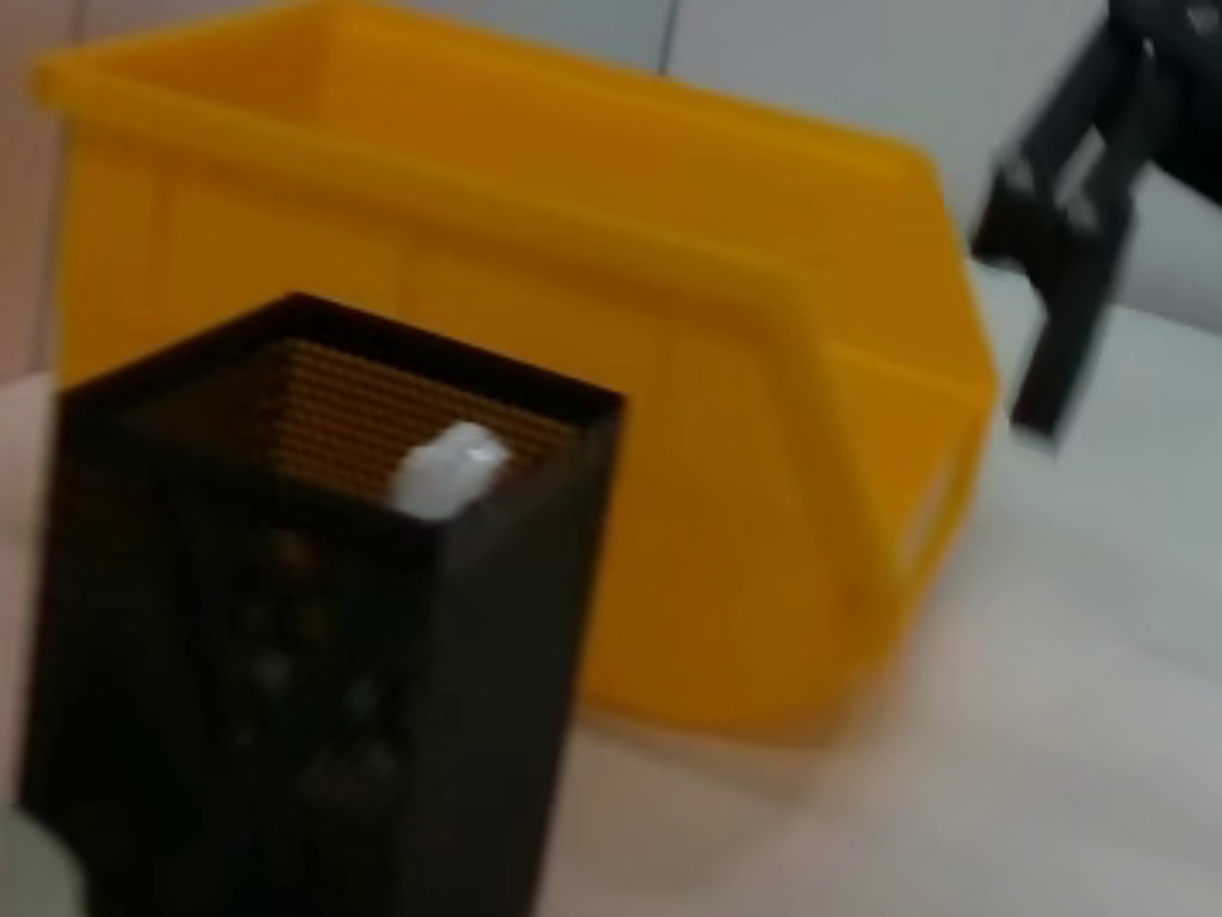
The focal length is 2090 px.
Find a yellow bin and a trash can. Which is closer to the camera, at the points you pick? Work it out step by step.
Yellow bin: pixel (746, 266), depth: about 44.1 cm
Trash can: pixel (307, 692), depth: about 33.1 cm
Comparison: 33.1 < 44.1
Closer to the camera: trash can
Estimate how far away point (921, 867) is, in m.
0.455
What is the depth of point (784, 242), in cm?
57.6
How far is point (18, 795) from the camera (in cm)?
35.1
